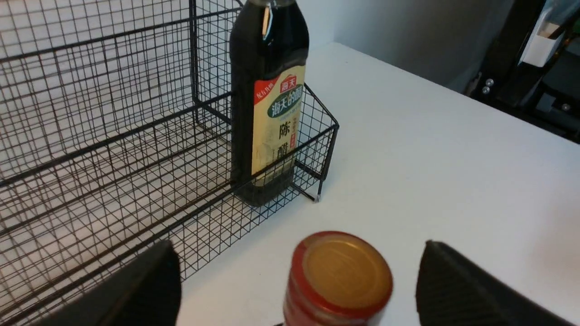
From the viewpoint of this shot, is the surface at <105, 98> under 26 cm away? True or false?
False
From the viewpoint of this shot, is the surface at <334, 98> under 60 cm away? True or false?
False
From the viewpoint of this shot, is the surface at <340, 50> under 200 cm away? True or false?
True
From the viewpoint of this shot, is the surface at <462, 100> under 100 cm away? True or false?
True
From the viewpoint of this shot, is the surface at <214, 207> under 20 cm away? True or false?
False
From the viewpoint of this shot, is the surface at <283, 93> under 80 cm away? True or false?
True
